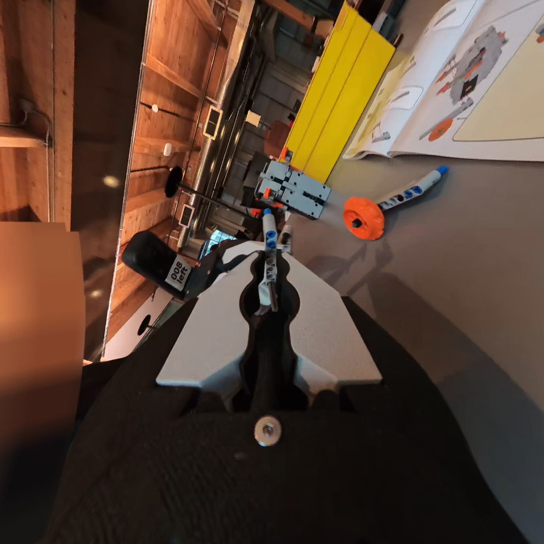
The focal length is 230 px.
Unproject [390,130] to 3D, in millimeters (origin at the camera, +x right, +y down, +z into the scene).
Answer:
(116, -139, 225)

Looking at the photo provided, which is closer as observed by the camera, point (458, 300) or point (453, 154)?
point (458, 300)

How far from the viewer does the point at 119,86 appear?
233.9cm

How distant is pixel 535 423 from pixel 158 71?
5.31 m

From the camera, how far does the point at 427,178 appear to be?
0.463 ft

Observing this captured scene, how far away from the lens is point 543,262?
0.268 feet

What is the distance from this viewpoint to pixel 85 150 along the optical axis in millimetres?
2610

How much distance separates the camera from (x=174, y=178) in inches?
112.26

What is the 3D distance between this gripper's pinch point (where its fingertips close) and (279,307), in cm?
18.4

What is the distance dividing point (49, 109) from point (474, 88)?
371.8 centimetres

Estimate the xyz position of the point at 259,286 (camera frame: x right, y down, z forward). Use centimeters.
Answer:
(-1.3, 1.5, 23.2)

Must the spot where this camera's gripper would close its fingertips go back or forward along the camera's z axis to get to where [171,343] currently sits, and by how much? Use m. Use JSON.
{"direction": "back", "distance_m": 0.078}

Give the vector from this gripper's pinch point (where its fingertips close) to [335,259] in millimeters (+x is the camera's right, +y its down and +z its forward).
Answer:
(73, -1, 104)

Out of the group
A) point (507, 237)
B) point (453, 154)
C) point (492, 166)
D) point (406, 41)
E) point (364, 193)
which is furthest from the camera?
point (406, 41)

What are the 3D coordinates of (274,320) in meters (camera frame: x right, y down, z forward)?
(0.004, 0.065, 0.304)

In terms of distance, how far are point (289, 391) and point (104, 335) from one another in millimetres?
5049

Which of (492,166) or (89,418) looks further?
(492,166)

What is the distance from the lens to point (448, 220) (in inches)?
5.08

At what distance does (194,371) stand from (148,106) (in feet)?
18.96

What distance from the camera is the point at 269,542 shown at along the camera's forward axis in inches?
1.45

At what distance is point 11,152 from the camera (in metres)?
2.47

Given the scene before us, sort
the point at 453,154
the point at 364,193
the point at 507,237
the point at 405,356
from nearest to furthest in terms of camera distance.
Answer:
the point at 405,356 → the point at 507,237 → the point at 453,154 → the point at 364,193

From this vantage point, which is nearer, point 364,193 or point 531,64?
point 531,64

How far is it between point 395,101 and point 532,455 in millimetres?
277

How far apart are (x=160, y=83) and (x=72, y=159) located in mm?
2914

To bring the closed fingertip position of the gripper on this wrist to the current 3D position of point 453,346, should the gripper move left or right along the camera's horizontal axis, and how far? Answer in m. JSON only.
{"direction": "right", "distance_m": 0.080}

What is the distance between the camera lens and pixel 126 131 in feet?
8.30
